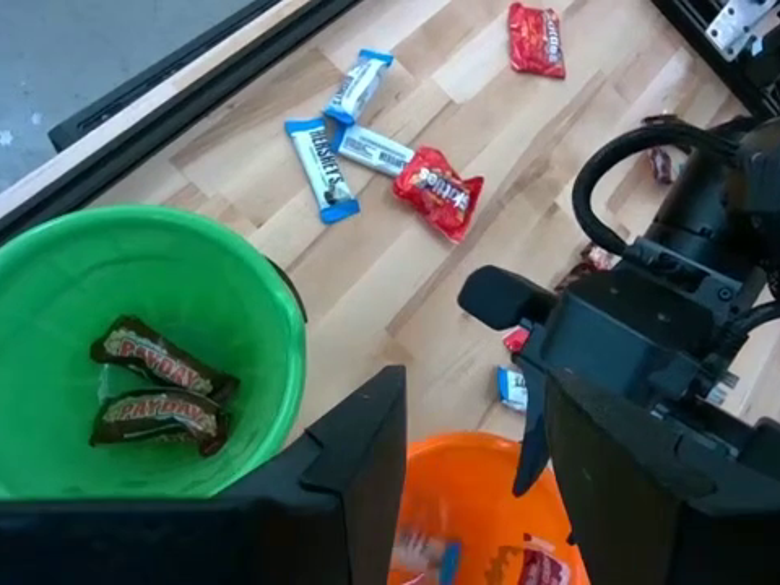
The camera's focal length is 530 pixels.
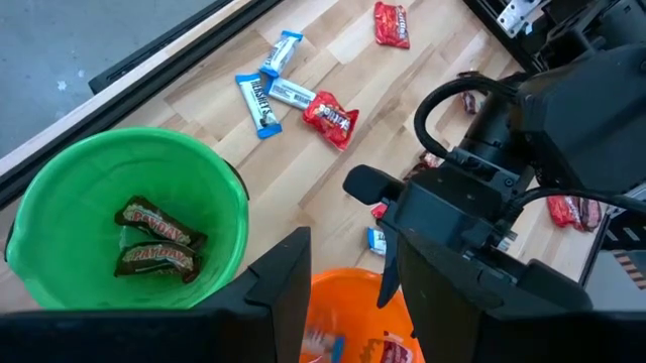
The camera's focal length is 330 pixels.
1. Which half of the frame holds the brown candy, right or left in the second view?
left
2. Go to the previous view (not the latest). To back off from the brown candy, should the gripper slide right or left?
right
